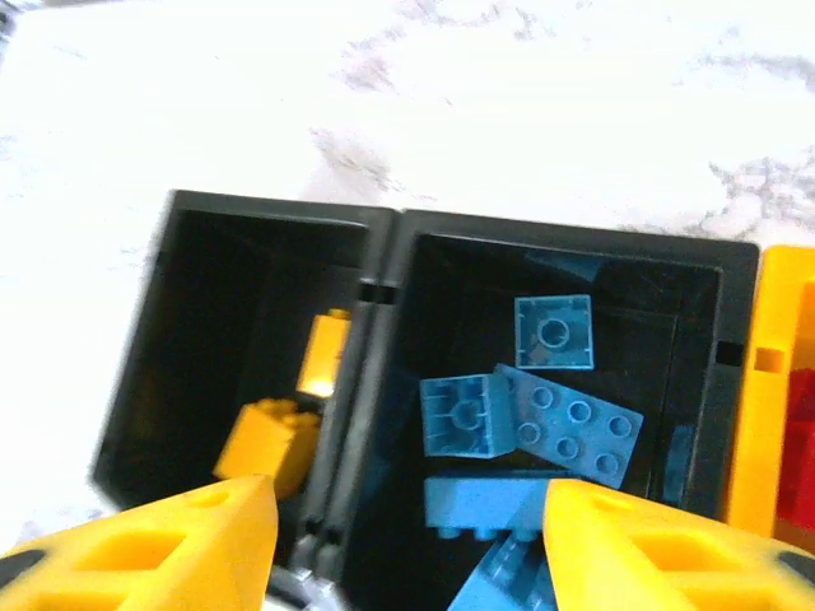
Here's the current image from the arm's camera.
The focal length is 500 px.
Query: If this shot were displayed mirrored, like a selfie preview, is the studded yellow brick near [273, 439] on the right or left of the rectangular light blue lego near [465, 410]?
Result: right
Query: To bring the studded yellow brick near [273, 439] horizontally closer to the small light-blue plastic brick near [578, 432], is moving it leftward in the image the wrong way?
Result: yes
